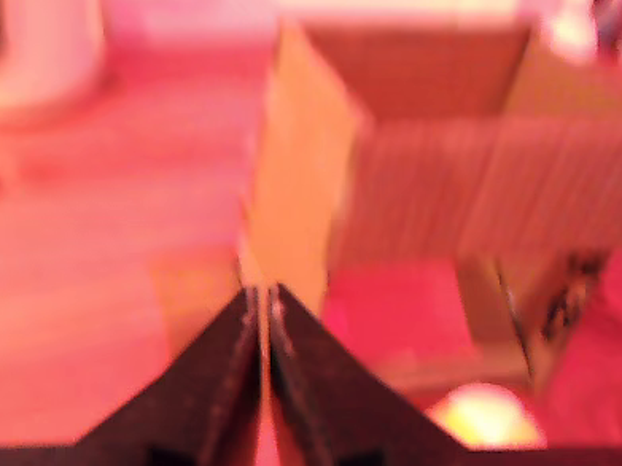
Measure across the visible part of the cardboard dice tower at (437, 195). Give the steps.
Real size ≈ 18.3 cm
Edges: (265, 106), (597, 278)
Apparent size = √((597 - 265)² + (278 - 106)²) = 374 px
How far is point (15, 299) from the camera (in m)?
0.408
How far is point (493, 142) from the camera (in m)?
0.286
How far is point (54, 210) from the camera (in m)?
0.476
